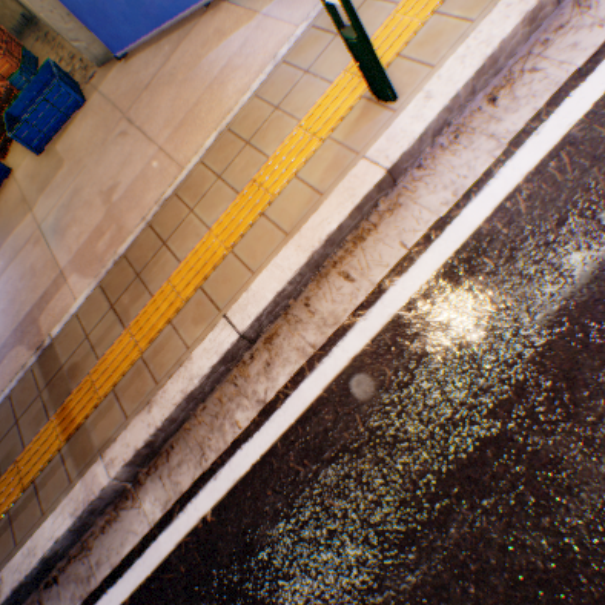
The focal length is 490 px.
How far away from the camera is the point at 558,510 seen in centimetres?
219

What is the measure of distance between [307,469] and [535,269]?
5.35 ft

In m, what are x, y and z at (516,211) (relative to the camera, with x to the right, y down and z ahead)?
(1.15, -0.49, 2.84)

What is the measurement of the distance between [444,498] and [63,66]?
281 inches

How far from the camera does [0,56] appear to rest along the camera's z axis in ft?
21.5

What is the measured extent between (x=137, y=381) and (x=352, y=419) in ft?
5.44

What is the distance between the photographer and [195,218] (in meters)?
3.90

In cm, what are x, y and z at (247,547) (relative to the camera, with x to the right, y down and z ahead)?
(-33, 145, 280)

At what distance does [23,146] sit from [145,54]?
73.6 inches

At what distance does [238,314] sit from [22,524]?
7.86 feet

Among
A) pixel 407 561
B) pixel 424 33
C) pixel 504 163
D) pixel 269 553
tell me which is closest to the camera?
pixel 407 561

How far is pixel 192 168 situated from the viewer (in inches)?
165

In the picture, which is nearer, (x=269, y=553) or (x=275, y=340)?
(x=269, y=553)

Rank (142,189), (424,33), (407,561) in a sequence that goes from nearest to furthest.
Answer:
(407,561) < (424,33) < (142,189)

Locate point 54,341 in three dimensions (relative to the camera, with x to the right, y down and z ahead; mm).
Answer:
(-2258, 362, 4245)

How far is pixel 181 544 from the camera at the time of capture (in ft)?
9.91

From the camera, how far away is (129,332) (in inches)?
148

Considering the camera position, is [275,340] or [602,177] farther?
[275,340]

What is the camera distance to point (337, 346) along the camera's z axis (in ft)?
10.0

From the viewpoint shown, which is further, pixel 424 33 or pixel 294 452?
pixel 424 33

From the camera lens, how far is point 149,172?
177 inches

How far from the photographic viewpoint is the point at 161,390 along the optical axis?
334 centimetres

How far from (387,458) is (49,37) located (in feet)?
26.4
